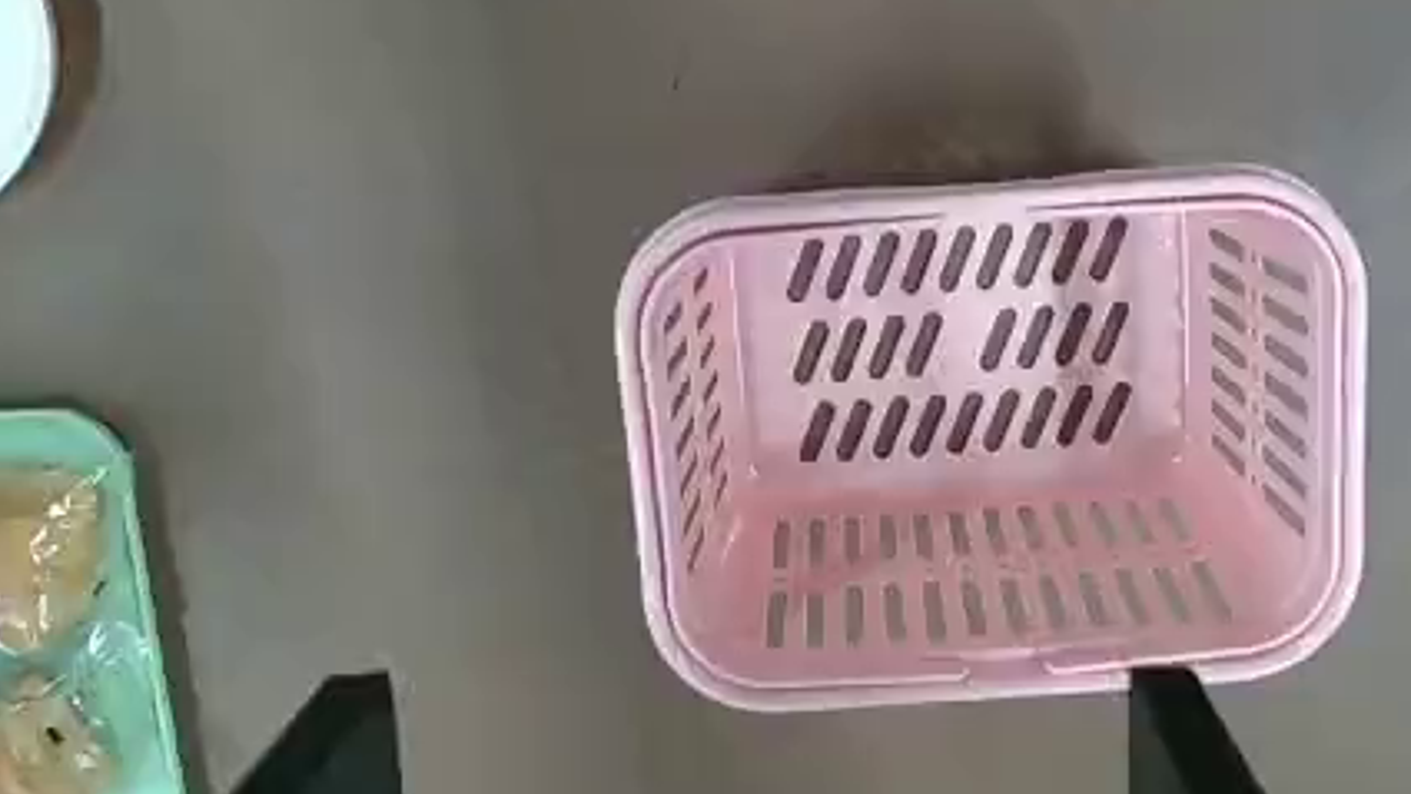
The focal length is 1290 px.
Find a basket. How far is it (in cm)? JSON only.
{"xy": [991, 440], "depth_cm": 62.7}
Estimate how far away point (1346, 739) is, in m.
0.661
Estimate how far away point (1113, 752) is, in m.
0.662
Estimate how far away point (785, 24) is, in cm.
59.0
